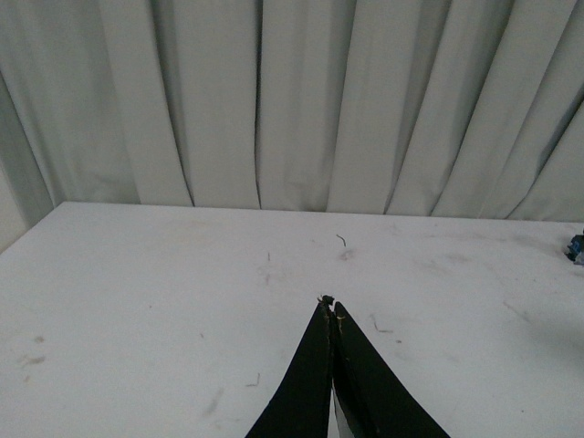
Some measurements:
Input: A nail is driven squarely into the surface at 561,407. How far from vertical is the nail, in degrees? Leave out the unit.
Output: 0
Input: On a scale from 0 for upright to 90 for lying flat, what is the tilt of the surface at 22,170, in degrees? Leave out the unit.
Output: 1
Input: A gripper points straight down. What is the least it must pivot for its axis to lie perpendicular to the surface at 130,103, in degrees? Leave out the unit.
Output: 84
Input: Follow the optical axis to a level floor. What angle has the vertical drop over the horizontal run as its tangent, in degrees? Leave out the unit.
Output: 32
